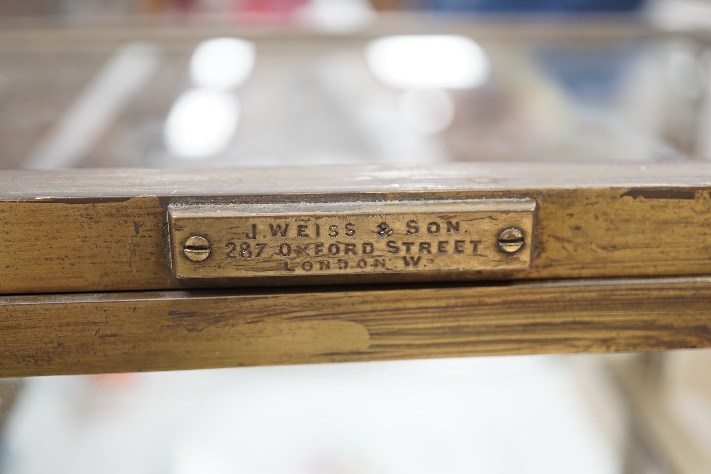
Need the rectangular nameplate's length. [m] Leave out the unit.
0.064
